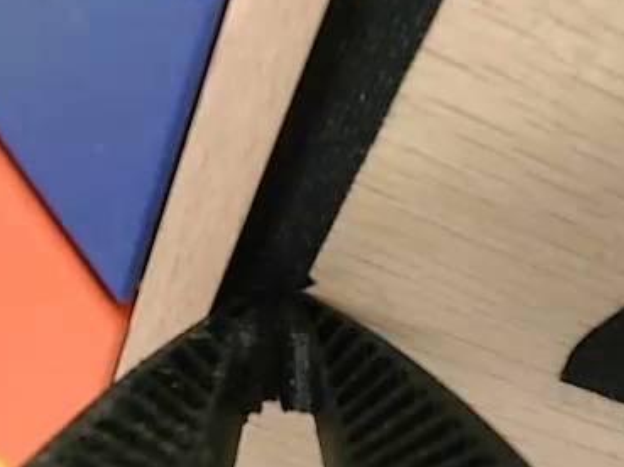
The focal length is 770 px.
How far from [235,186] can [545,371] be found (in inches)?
2.34

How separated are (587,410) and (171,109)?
0.08 m

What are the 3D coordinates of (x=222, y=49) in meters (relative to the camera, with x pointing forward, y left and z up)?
(0.091, 0.011, 0.022)

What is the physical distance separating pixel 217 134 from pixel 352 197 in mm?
22

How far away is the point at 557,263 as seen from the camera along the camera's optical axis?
0.369 ft

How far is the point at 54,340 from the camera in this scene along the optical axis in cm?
11.8

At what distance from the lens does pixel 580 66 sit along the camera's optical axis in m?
0.10

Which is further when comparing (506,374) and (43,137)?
(506,374)

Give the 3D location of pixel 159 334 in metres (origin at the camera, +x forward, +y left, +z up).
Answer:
(0.119, 0.023, -0.015)

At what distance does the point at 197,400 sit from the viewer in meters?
0.10

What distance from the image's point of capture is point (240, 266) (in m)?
0.12

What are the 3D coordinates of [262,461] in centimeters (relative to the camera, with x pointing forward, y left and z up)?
(13.9, 0.9, -4.1)

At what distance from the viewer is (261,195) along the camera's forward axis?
10.9 centimetres

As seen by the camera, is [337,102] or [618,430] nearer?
[337,102]

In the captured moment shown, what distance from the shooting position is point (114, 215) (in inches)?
4.12

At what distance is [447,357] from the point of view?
0.405ft

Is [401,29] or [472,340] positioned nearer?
[401,29]

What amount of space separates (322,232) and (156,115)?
0.099ft

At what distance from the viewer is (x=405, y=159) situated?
4.14 inches

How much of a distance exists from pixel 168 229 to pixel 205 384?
0.02 m
